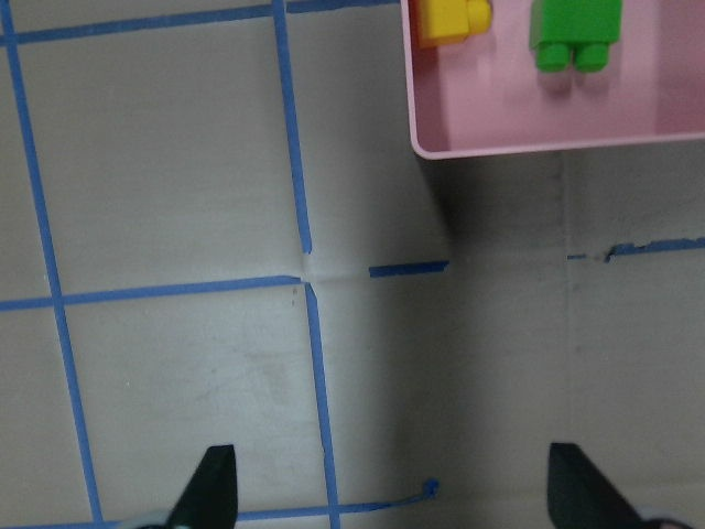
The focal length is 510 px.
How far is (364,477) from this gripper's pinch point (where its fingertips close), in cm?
37.6

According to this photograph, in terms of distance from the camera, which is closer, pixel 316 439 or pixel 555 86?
pixel 555 86

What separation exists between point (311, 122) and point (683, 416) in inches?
17.62

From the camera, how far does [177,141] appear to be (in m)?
0.458

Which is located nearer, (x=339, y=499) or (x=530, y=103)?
(x=530, y=103)

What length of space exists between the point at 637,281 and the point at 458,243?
0.552 ft

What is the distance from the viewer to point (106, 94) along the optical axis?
45.2 centimetres

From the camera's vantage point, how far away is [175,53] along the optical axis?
17.56 inches

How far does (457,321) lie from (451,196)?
11.6 centimetres

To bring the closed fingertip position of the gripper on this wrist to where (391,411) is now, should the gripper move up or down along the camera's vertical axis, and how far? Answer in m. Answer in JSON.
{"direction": "down", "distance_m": 0.083}

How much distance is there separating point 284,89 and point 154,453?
0.371m

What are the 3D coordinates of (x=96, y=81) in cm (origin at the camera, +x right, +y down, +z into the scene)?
(-22.9, -16.4, 45.1)

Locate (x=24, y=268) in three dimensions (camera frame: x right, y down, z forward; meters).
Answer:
(-0.310, 0.002, 0.477)

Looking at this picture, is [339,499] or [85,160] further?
[339,499]

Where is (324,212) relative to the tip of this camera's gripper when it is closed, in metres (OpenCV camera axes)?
(-0.041, -0.107, 0.305)

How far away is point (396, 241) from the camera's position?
0.468m

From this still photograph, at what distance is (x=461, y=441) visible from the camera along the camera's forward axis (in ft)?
1.630

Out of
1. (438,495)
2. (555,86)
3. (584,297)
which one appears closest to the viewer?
(555,86)

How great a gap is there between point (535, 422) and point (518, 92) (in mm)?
308

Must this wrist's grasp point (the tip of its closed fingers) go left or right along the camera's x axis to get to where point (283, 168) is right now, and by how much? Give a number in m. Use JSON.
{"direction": "left", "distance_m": 0.077}

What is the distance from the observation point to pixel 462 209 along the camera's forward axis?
1.517 feet

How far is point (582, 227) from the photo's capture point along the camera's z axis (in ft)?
1.518

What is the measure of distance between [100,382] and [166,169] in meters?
0.217

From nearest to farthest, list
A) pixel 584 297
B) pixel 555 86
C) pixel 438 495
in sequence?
1. pixel 555 86
2. pixel 584 297
3. pixel 438 495

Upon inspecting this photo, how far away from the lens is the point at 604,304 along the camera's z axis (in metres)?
0.473

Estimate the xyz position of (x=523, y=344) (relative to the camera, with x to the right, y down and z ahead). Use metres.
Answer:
(0.158, 0.073, 0.481)

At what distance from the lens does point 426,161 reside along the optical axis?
45.6cm
